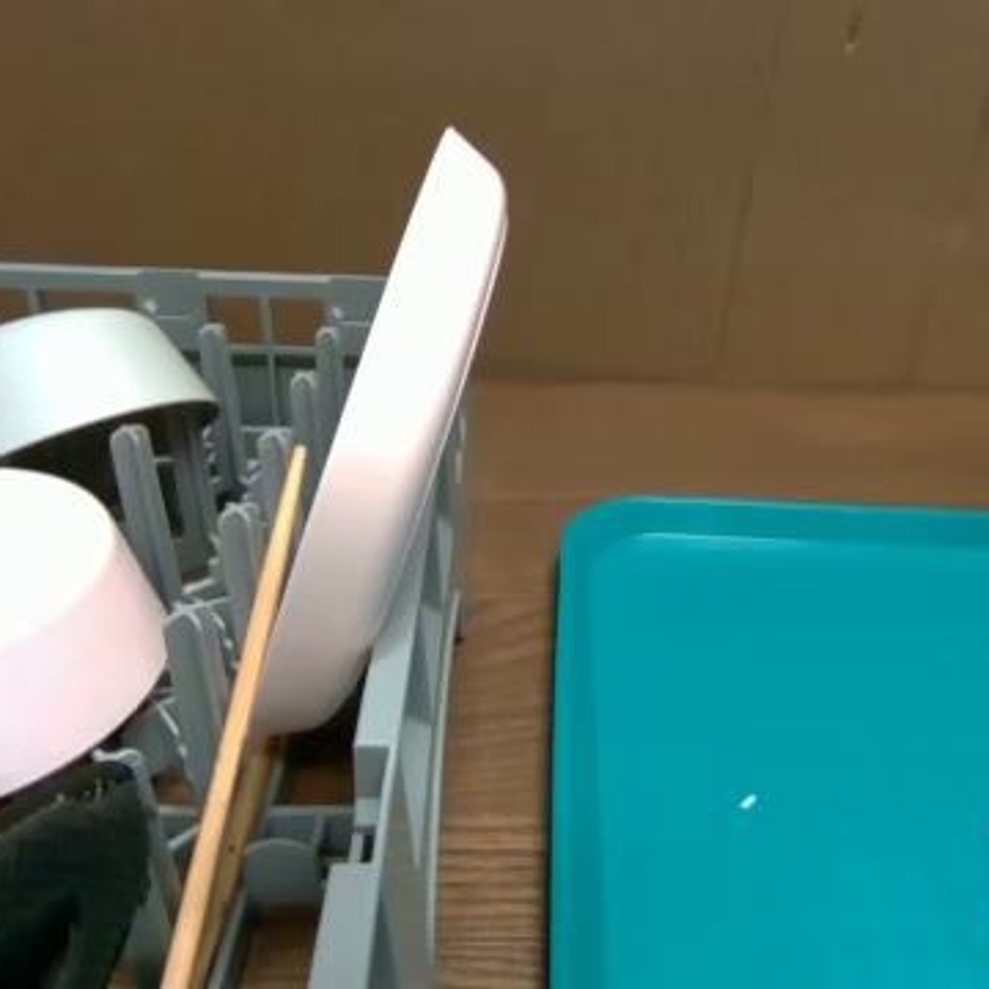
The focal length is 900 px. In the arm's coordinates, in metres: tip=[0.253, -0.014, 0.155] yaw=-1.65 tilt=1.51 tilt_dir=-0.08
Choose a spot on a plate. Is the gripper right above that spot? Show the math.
Plate: pixel (407, 416)
Spot straight below the gripper: below the image
Error right in the image ~ -0.035 m
Error up in the image ~ 0.105 m
Image right, in the arm's axes = (cos(yaw), sin(yaw)) = (cos(-1.65), sin(-1.65)) = (-0.079, -0.997)
Image up, in the arm's axes = (-sin(yaw), cos(yaw)) = (0.997, -0.079)
Move = error right * image right + error up * image up = -0.035 * (-0.079, -0.997) + 0.105 * (0.997, -0.079) = (0.107, 0.027) m
New position = tip + move = (0.253, -0.014) + (0.107, 0.027) = (0.360, 0.013) m
Distance to move = sqrt(0.107**2 + 0.027**2) = 0.110 m
Lined up (within 0.02 m)? 0.110 >= 0.02, so no
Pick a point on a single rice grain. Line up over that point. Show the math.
Single rice grain: pixel (748, 800)
Spot straight below the gripper: below the image
Error right in the image ~ 0.072 m
Error up in the image ~ 0.150 m
Image right, in the arm's axes = (cos(yaw), sin(yaw)) = (cos(-1.65), sin(-1.65)) = (-0.079, -0.997)
Image up, in the arm's axes = (-sin(yaw), cos(yaw)) = (0.997, -0.079)
Move = error right * image right + error up * image up = 0.072 * (-0.079, -0.997) + 0.150 * (0.997, -0.079) = (0.144, -0.084) m
New position = tip + move = (0.253, -0.014) + (0.144, -0.084) = (0.397, -0.098) m
Distance to move = sqrt(0.144**2 + (-0.084)**2) = 0.167 m
Lined up to begin with (within 0.02 m)? 0.167 >= 0.02, so no
